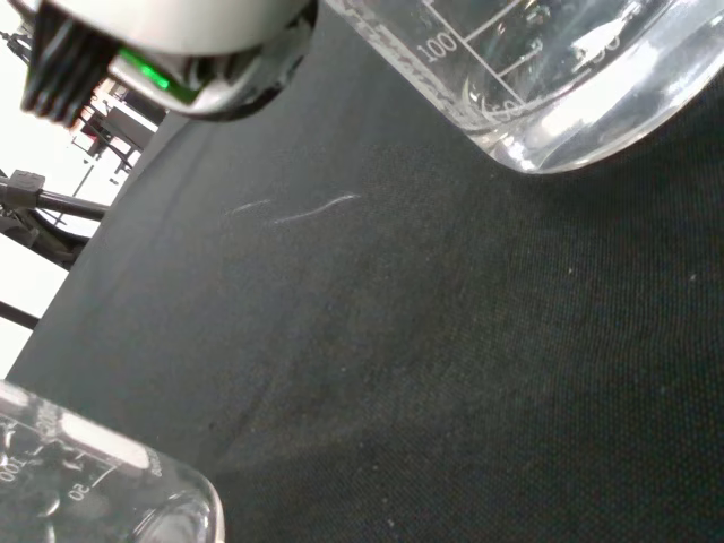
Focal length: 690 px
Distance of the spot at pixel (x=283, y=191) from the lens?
Roughly 28.4 cm.
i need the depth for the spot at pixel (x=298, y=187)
Depth: 27.3 cm.
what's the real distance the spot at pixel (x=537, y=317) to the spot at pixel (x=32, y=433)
roughly 10.2 cm
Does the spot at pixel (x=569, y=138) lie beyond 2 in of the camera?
Yes.
